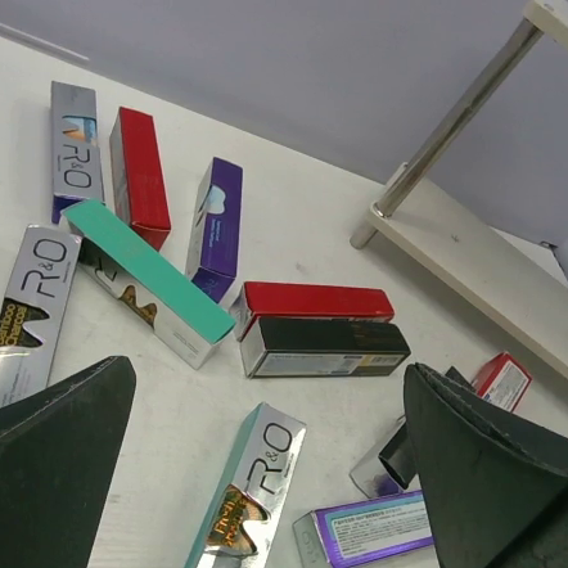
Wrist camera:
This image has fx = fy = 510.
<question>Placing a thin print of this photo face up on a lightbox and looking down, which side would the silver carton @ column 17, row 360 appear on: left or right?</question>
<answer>left</answer>
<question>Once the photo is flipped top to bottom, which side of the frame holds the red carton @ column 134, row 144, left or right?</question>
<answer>left</answer>
